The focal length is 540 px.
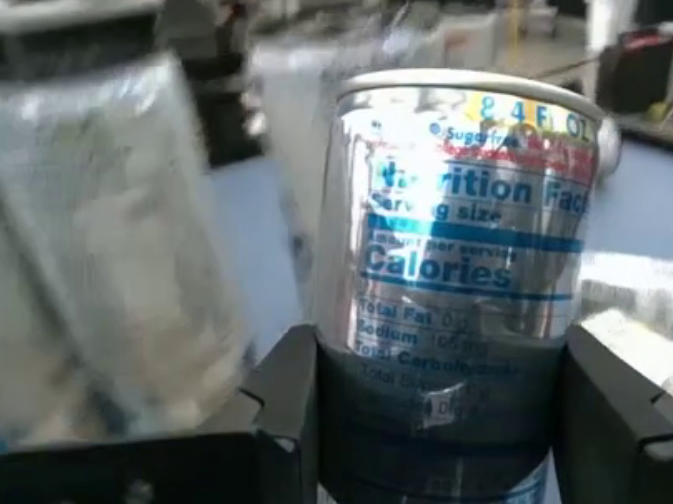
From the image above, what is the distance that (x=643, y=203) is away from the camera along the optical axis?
45.3cm

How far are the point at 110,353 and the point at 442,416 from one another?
0.132m

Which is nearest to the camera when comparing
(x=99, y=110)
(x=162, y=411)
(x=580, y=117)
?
(x=580, y=117)

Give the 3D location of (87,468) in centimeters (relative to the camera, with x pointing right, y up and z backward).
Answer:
(-1.7, -1.5, -3.8)

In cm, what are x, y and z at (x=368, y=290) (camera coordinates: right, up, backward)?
(0.5, -0.6, -8.6)

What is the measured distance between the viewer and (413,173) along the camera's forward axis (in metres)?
0.082

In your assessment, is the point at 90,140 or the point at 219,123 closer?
the point at 90,140

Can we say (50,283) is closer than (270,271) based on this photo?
Yes

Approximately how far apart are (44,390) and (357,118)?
0.159m

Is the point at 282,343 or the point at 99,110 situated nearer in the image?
the point at 282,343

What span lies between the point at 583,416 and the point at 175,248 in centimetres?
13.0

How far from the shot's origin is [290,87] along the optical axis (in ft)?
0.531

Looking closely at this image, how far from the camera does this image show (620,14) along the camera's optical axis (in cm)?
327.8

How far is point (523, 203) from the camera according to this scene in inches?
3.14

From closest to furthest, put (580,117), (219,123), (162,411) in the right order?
(580,117)
(162,411)
(219,123)

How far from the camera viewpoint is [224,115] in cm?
67.0

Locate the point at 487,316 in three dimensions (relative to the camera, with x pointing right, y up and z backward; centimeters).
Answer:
(2.3, -1.0, -8.1)

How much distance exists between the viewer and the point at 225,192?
1.896 ft

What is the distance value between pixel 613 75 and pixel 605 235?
312.3 centimetres

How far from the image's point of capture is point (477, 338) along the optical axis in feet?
0.266

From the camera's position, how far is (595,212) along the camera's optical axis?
0.450 m

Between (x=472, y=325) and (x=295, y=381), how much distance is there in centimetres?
2.8

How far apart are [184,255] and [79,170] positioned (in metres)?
0.040
